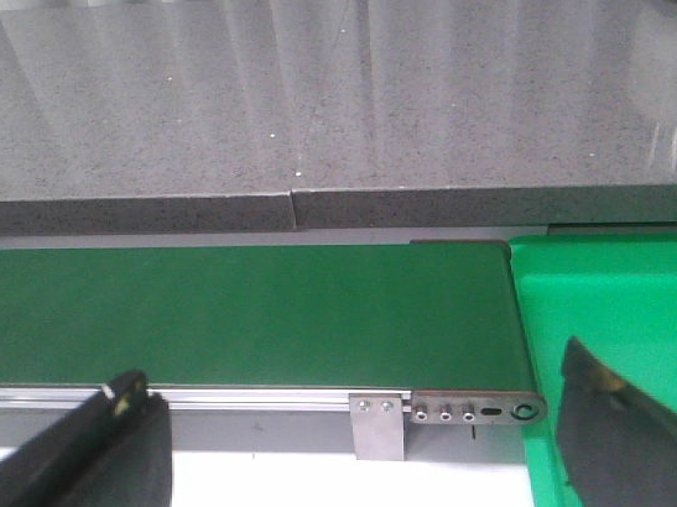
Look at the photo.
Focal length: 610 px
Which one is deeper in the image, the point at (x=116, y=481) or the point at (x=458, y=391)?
The point at (x=458, y=391).
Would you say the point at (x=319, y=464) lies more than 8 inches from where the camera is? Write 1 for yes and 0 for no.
1
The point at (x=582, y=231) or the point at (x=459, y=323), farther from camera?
The point at (x=582, y=231).
